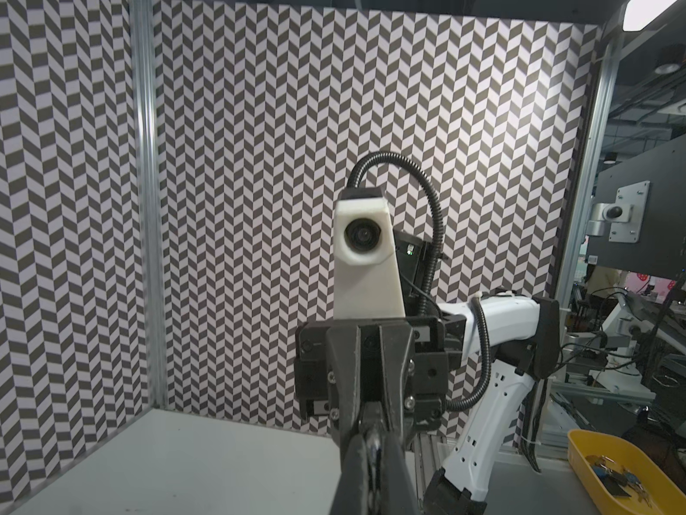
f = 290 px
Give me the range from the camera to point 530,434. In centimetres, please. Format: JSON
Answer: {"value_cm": 66.4}
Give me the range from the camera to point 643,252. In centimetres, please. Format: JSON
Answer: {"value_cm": 53.3}
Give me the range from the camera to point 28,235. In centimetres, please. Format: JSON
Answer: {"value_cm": 56.7}
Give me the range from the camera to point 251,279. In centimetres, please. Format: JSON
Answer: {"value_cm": 78.0}
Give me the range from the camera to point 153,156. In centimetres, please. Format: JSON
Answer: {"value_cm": 77.8}
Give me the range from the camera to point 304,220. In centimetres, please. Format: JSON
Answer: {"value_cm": 73.9}
